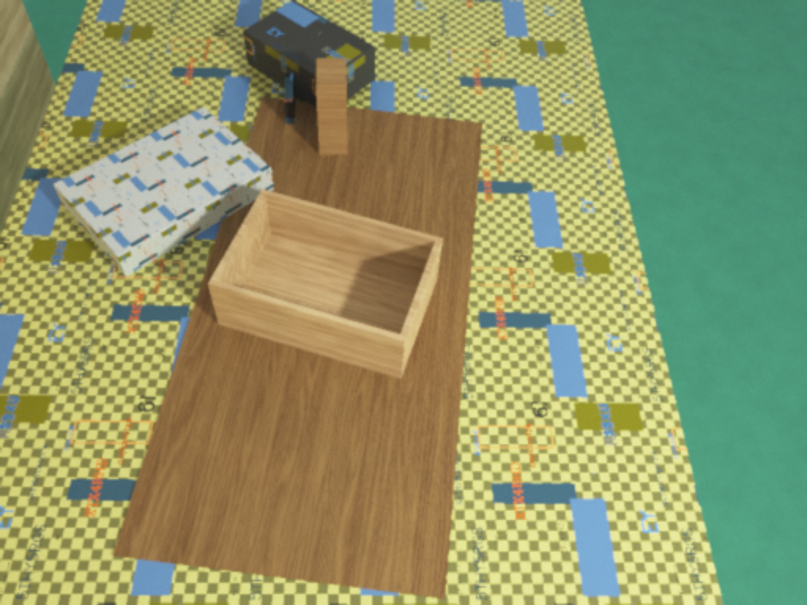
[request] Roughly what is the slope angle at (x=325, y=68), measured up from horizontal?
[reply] ~1 degree
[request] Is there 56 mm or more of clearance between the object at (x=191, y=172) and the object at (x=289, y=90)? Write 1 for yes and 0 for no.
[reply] 1
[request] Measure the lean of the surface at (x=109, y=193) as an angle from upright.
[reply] ~90 degrees
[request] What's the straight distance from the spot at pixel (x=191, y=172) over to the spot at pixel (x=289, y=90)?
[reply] ~179 mm
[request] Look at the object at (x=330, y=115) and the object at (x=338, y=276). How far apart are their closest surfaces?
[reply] ~138 mm
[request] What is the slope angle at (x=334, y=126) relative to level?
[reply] ~90 degrees
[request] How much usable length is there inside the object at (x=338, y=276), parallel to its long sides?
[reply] ~192 mm
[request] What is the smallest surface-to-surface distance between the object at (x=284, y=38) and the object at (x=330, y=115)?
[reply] ~25 mm
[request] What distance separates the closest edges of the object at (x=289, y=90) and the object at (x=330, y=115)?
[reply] ~33 mm
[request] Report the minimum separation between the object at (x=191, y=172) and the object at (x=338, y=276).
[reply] ~50 mm
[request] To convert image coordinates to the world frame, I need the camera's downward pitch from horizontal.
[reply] ~55 degrees
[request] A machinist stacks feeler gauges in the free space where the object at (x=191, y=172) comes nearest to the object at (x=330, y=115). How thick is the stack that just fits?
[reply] ~79 mm
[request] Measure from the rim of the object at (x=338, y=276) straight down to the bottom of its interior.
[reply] ~67 mm
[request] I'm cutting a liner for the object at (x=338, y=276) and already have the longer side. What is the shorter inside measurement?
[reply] ~122 mm
